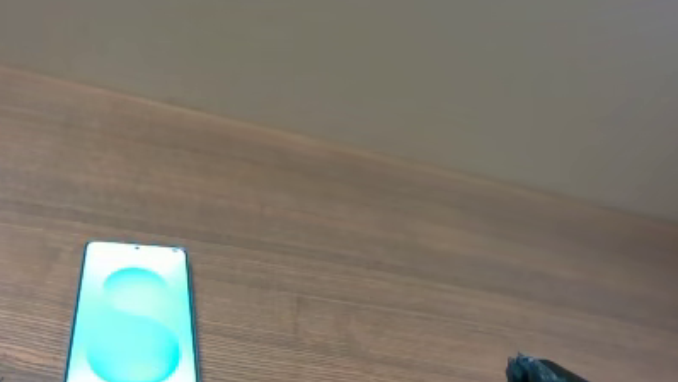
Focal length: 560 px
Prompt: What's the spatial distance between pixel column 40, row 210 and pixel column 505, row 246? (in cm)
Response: 41.9

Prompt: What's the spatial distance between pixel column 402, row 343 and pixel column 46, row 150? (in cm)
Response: 32.1

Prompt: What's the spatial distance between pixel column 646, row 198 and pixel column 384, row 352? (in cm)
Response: 53.5

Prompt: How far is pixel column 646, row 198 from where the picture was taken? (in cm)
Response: 75.7

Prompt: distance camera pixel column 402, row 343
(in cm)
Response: 38.4

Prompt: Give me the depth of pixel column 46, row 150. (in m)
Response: 0.433

